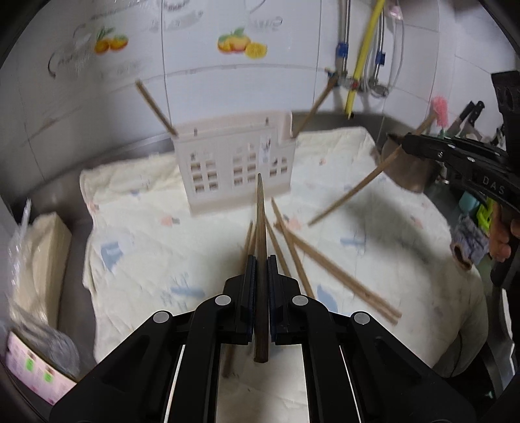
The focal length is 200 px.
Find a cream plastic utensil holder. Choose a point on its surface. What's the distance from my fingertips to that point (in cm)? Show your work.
Where the fingertips would meet: at (261, 262), depth ≈ 13.1 cm
Cream plastic utensil holder: at (223, 153), depth ≈ 26.7 cm
Ahead = object depth - fingertip depth = 26.7 - 13.1 = 13.6 cm
Right of the fingertips ≈ -5.4 cm
Down from the fingertips ≈ -11.4 cm
Straight-line distance = sqrt(ahead^2 + right^2 + down^2) = sqrt(13.6^2 + (-5.4)^2 + (-11.4)^2) = 18.5 cm
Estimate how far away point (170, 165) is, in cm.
33.1
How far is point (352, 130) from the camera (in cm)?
49.7
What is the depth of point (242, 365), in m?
0.17
